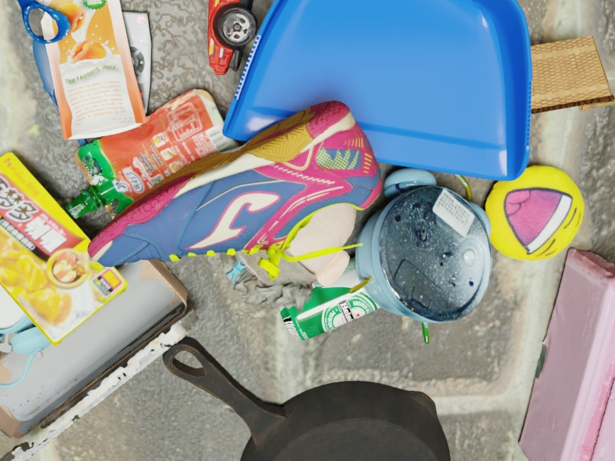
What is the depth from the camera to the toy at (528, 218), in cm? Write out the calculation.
Opposite edges: (484, 208), (584, 208)
True span across the view ≈ 9.4 cm
Span in pixels = 584 - 484 = 100 px
Focal length ≈ 720 px
Depth = focal length · true span / span in pixels = 720 · 9.4 / 100 = 67.7 cm
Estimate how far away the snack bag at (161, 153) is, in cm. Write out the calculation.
Opposite edges: (66, 204), (223, 122)
True span across the view ≈ 15.1 cm
Span in pixels = √((223 - 66)² + (204 - 122)²) = 177 px
Depth = focal length · true span / span in pixels = 720 · 15.1 / 177 = 61.4 cm
